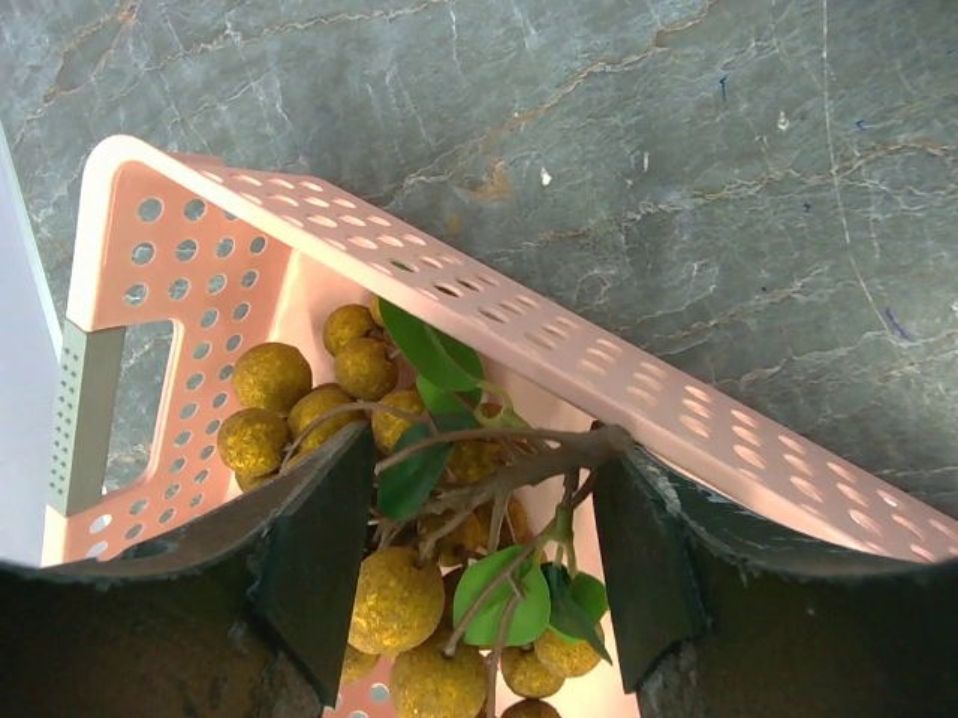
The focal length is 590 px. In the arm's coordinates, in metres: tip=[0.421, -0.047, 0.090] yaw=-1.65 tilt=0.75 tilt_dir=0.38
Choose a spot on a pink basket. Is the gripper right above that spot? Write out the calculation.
Pink basket: pixel (241, 255)
Spot straight below the gripper: (483, 429)
Gap right in the image: about -0.113 m
Gap up in the image: about 0.042 m
Image right, in the arm's axes = (cos(yaw), sin(yaw)) = (cos(-1.65), sin(-1.65)) = (-0.079, -0.997)
Image up, in the arm's axes = (-sin(yaw), cos(yaw)) = (0.997, -0.079)
Move = gap right * image right + gap up * image up = -0.113 * (-0.079, -0.997) + 0.042 * (0.997, -0.079) = (0.051, 0.109) m
Target = tip + move = (0.421, -0.047) + (0.051, 0.109) = (0.472, 0.062) m
Length of the move = sqrt(0.051^2 + 0.109^2) = 0.120 m
Lined up (within 0.02 m)? 0.120 >= 0.02, so no
